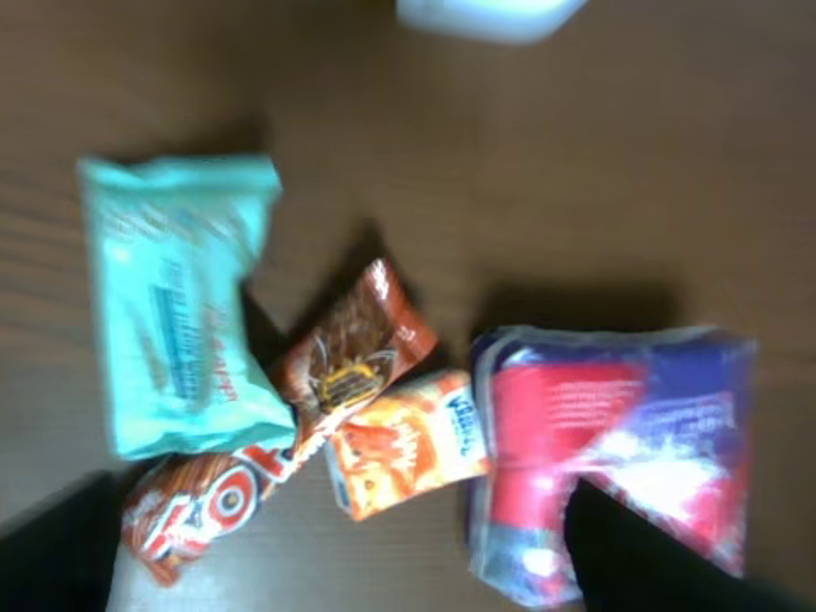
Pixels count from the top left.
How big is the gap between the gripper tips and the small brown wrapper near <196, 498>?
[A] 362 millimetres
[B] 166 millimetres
B
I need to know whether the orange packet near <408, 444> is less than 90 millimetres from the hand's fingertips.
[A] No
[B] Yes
A
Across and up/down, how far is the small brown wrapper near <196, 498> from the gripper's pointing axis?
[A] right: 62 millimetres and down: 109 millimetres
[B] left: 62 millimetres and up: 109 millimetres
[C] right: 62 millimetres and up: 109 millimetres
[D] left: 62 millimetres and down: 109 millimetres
D
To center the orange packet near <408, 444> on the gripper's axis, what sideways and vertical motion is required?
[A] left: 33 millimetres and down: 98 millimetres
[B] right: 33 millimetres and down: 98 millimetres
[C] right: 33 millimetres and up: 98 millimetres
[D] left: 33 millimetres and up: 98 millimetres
B
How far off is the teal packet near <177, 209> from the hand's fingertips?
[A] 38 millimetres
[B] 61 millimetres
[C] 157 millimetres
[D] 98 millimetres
C
